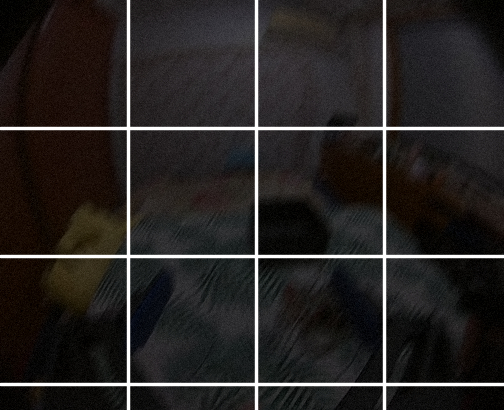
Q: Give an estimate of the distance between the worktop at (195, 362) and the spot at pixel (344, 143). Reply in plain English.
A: 212.6cm or so.
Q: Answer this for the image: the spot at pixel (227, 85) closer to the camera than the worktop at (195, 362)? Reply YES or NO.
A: NO
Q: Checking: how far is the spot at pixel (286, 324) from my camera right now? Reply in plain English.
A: Depth: 22.2cm.
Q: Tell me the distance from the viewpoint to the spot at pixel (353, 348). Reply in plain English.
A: It's roughly 18.1cm from the lens.
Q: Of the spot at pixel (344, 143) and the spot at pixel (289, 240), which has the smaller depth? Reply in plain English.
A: That's the spot at pixel (289, 240).
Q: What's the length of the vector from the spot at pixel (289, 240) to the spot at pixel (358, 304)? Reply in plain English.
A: About 24.0cm apart.
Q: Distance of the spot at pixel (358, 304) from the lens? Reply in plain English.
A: Estimated at 7.3cm.
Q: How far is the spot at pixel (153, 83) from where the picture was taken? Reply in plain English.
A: Close to 156.0cm.
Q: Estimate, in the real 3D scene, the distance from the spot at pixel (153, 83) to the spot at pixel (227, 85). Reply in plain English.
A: About 84.4cm.
